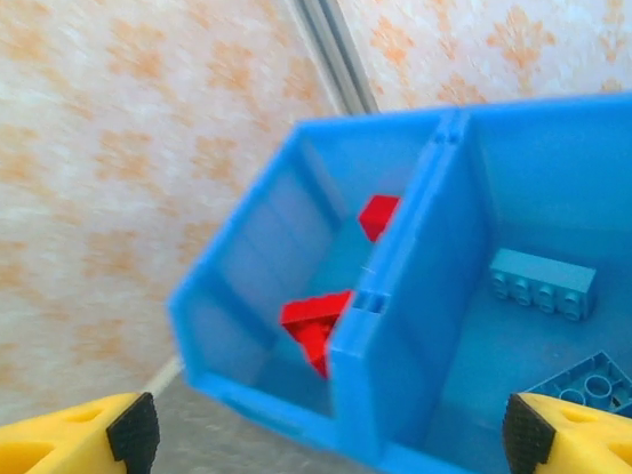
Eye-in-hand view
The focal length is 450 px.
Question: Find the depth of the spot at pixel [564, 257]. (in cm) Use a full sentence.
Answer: The depth of the spot at pixel [564, 257] is 32.5 centimetres.

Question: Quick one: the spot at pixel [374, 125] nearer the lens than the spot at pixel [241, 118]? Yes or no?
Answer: Yes

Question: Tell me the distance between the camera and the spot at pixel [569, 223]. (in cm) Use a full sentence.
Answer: From the viewpoint of this photo, the spot at pixel [569, 223] is 33.6 centimetres away.

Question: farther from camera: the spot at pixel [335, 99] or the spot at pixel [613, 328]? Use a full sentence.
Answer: In this photo, of the spot at pixel [335, 99] and the spot at pixel [613, 328], the more distant one is the spot at pixel [335, 99].

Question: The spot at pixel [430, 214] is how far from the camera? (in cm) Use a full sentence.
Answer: The spot at pixel [430, 214] appears at a camera distance of 26.9 centimetres.

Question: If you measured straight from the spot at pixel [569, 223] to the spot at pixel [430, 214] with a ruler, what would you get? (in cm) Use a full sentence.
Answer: The real-world distance between the spot at pixel [569, 223] and the spot at pixel [430, 214] is approximately 14.2 centimetres.

